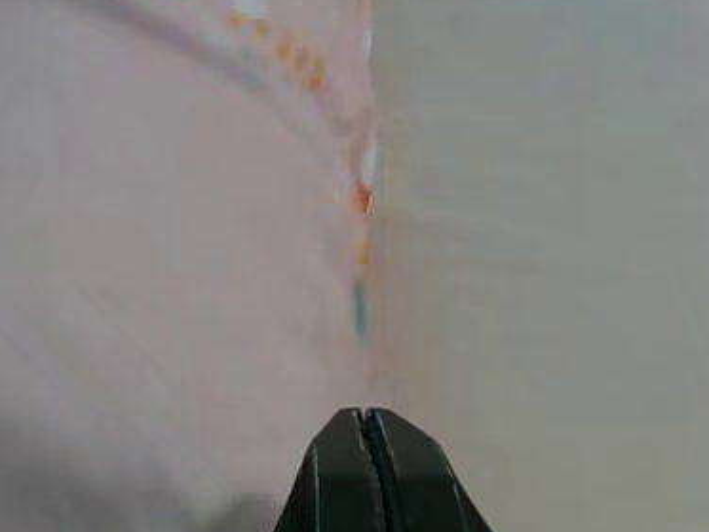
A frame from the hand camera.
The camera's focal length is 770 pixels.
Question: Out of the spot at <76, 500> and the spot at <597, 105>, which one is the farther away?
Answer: The spot at <597, 105> is farther.

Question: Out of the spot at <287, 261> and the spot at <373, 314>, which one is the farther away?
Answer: The spot at <373, 314> is farther.

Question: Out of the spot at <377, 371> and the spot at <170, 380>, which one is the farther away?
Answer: The spot at <377, 371> is farther.

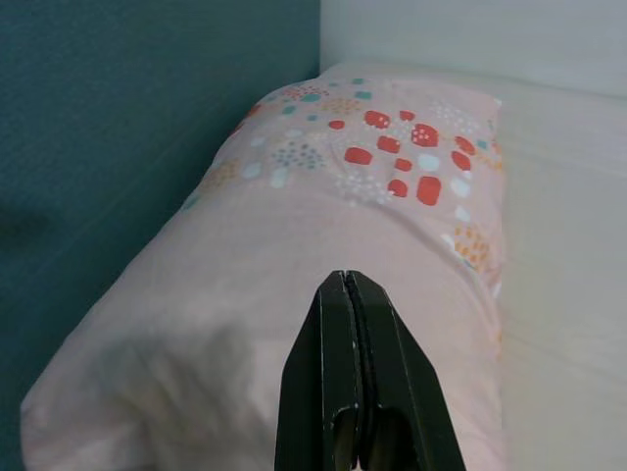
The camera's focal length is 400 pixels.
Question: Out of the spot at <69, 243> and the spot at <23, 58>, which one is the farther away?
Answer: The spot at <69, 243> is farther.

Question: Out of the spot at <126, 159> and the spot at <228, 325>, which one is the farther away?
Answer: The spot at <126, 159> is farther.

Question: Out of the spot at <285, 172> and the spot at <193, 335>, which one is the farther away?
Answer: The spot at <285, 172> is farther.

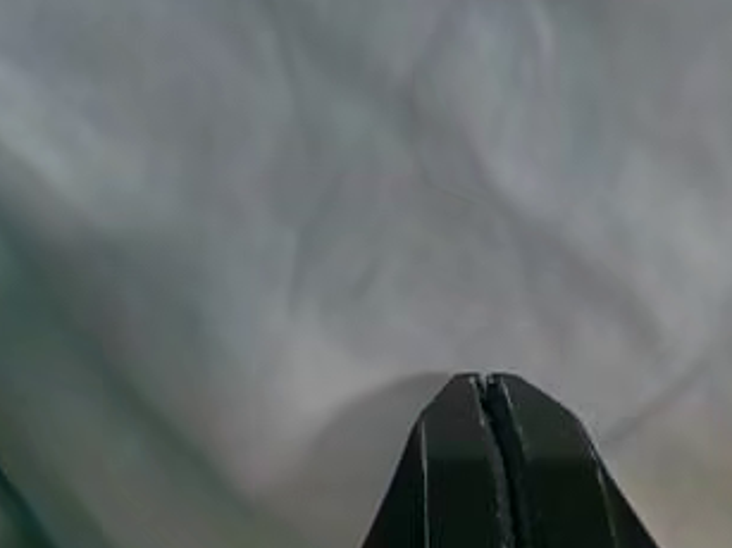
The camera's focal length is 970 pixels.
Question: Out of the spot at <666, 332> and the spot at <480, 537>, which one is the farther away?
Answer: The spot at <666, 332> is farther.

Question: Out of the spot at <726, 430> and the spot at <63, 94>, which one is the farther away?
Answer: The spot at <63, 94> is farther.

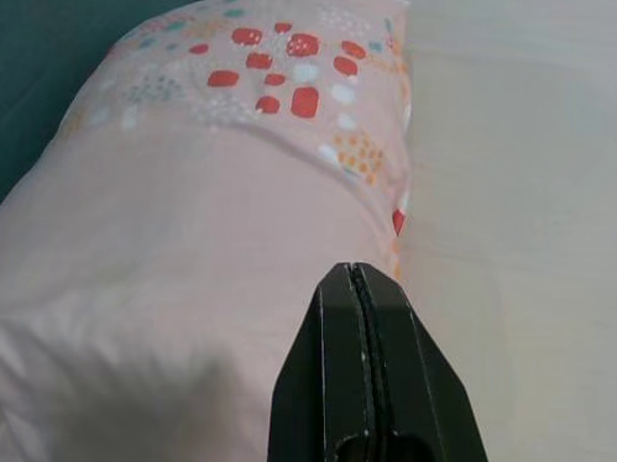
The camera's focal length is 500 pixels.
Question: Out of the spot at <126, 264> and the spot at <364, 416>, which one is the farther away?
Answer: The spot at <126, 264> is farther.

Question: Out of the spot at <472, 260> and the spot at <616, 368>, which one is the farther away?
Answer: The spot at <472, 260> is farther.

